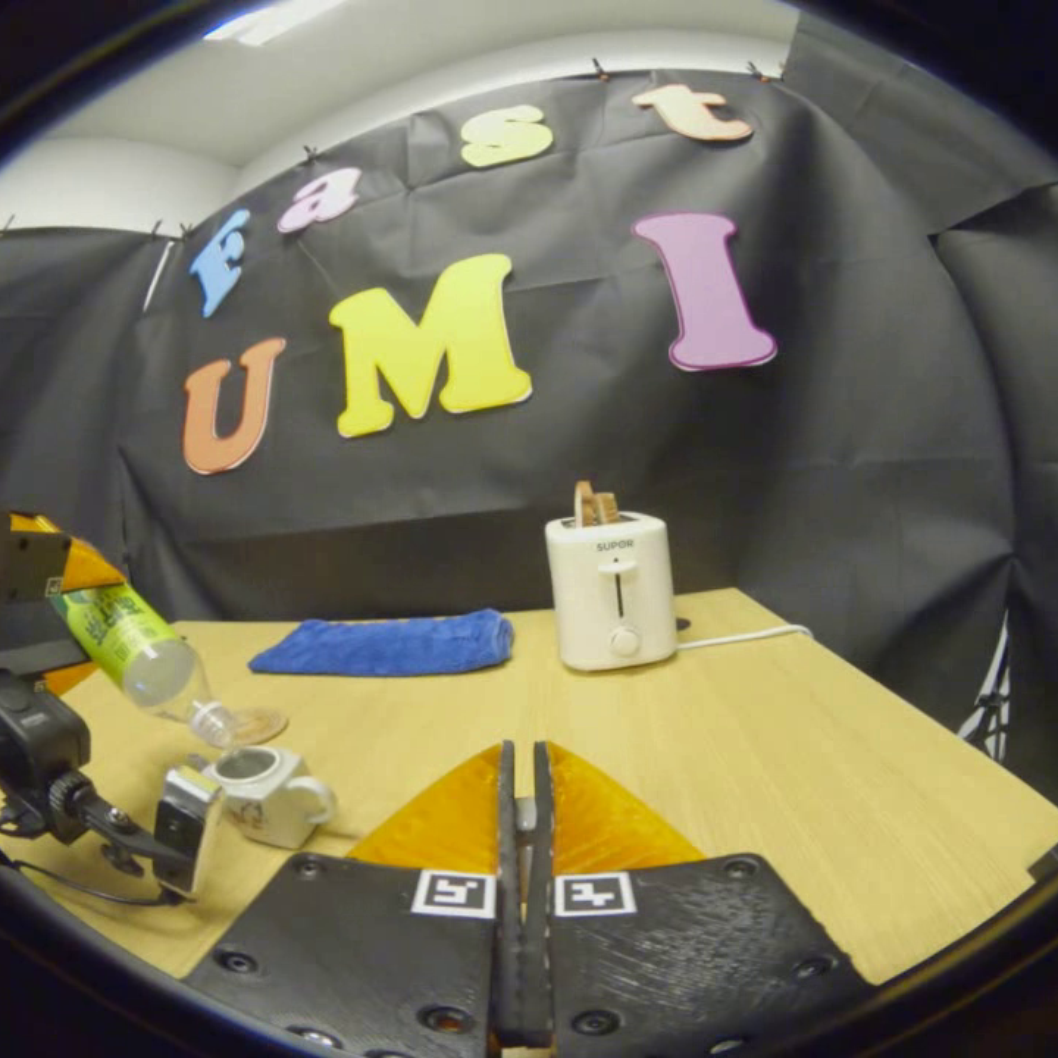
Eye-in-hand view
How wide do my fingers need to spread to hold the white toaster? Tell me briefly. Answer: The white toaster is roughly 11.9 cm across.
